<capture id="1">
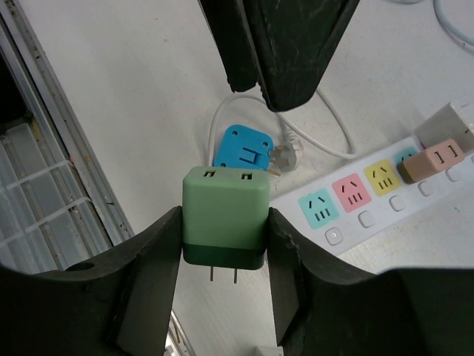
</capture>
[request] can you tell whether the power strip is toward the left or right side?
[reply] Right
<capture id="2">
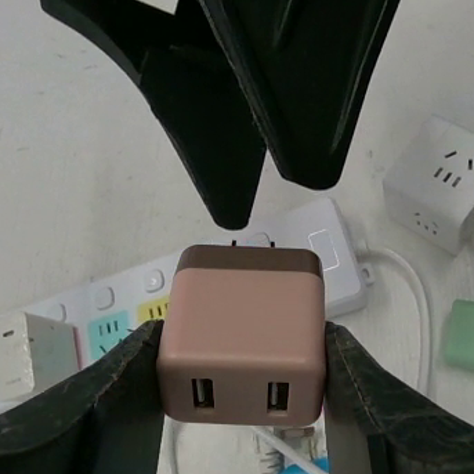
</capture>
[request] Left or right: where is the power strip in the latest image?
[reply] Left
